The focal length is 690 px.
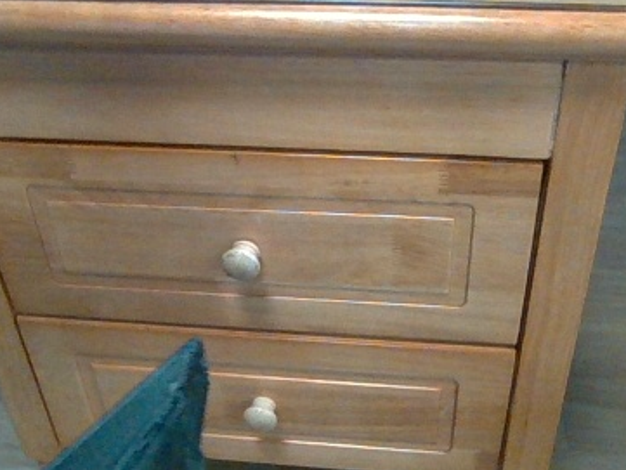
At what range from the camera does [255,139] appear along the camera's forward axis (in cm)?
41.1

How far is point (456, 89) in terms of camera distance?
1.218ft

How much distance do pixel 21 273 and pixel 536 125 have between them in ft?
1.20

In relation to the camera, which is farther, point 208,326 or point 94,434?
point 208,326

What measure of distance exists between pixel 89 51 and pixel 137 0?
44 mm

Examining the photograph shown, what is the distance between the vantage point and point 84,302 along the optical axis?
51.0 centimetres

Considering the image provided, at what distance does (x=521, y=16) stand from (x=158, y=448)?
317 millimetres

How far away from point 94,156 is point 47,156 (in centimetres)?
3.2

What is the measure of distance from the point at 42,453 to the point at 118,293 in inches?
8.54

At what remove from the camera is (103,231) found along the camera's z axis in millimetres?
471

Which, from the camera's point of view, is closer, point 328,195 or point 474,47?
point 474,47

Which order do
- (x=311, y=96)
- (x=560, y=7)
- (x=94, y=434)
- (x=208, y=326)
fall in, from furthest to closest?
(x=208, y=326)
(x=311, y=96)
(x=560, y=7)
(x=94, y=434)

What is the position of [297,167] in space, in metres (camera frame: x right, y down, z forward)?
(-0.009, -0.041, 0.419)

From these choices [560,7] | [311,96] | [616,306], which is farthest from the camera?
[616,306]

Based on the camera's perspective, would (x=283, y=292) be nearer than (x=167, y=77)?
No

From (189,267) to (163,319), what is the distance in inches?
2.17

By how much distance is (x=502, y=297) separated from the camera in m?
0.45

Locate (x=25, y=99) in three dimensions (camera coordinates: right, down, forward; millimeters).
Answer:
(-172, -81, 419)

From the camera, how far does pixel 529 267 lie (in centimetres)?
44.2

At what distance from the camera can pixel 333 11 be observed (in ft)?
1.16

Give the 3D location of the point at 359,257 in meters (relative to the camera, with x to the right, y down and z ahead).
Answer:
(0.031, 0.014, 0.450)

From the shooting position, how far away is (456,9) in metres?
0.35

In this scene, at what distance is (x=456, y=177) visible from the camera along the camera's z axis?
40.5 cm
